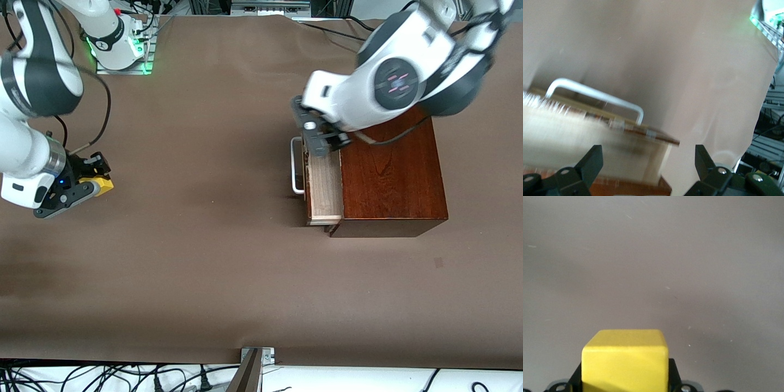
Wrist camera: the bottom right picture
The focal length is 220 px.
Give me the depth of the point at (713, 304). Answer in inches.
I'd estimate 15.3 inches.

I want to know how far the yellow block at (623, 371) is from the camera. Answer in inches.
Maybe 4.8 inches.

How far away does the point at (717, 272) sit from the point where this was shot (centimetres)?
The point at (717, 272) sits about 37.5 centimetres away.

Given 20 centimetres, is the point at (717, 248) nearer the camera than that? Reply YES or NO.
NO

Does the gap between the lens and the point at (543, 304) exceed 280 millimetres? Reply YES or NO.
YES

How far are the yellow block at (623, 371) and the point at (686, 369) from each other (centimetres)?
Best guess: 33.4 centimetres.

